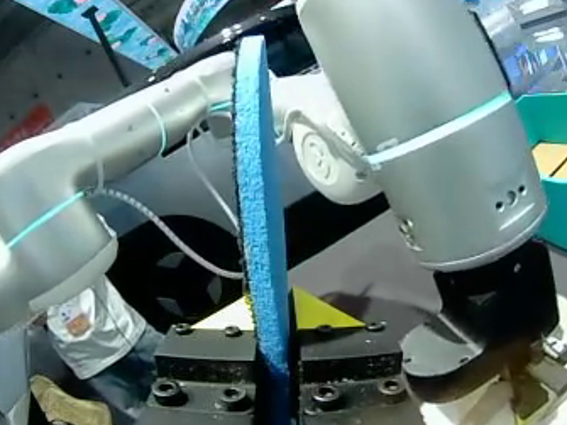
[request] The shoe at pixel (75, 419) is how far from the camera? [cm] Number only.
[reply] 147.3
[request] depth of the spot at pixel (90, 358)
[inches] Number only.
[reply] 45.5
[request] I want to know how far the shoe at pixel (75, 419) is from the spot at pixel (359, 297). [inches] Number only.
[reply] 69.2
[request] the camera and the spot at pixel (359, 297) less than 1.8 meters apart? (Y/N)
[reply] Y
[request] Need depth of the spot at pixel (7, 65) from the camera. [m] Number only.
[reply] 5.332
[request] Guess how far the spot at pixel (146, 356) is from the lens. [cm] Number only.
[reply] 125.6
